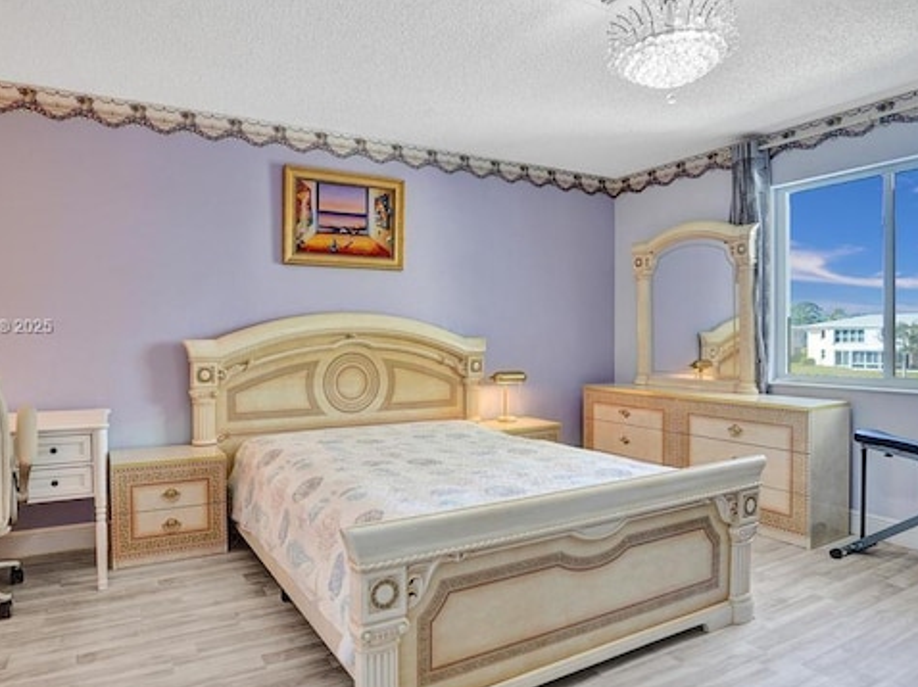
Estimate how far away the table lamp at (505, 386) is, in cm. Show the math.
Edges: (508, 369), (508, 423)
Actual size ≈ 40.3 cm
Size in pixels = 423 - 369 = 54 px
Focal length ≈ 590 px
Depth = focal length · actual size / size in pixels = 590 · 40.3 / 54 = 440.3 cm
